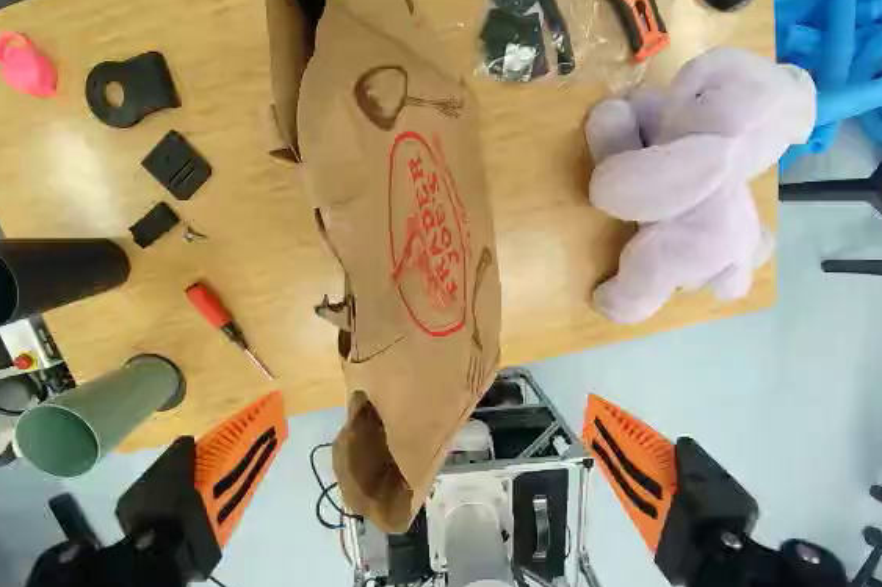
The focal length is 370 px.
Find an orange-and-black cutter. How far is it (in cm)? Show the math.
Pixel: (639, 13)
Edge pixels: (621, 18), (656, 4)
Apparent size = sqrt((656 - 621)**2 + (18 - 4)**2) = 38 px
True size ~ 4.5 cm
Depth = focal length * true size / apparent size = 370 * 4.5 / 38 = 43.8 cm
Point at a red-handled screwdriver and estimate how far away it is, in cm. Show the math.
Pixel: (218, 312)
Edge pixels: (192, 285), (271, 374)
Apparent size = sqrt((271 - 192)**2 + (374 - 285)**2) = 119 px
True size ~ 16.2 cm
Depth = focal length * true size / apparent size = 370 * 16.2 / 119 = 50.4 cm
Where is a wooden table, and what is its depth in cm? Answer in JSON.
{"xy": [256, 331], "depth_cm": 54.2}
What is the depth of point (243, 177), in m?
0.484
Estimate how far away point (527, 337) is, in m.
0.564
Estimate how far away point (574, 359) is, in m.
1.328
